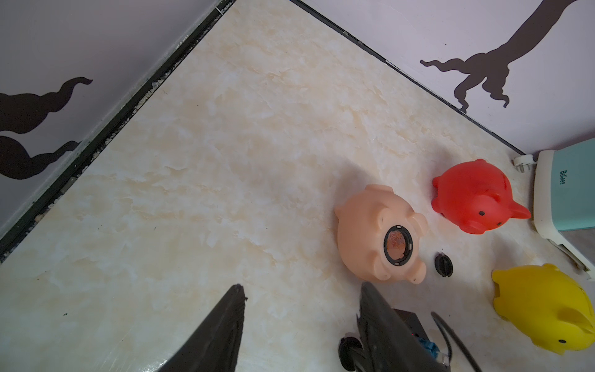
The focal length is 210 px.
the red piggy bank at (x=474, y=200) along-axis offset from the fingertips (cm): 21.9
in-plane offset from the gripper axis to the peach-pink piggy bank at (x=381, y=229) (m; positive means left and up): (-0.093, -0.068)
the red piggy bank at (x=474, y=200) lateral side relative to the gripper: right
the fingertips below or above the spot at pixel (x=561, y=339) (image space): above
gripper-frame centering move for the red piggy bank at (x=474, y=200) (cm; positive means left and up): (-27.8, -9.2)
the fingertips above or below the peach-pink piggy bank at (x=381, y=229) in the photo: below
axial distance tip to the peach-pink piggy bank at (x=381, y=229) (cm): 12.6
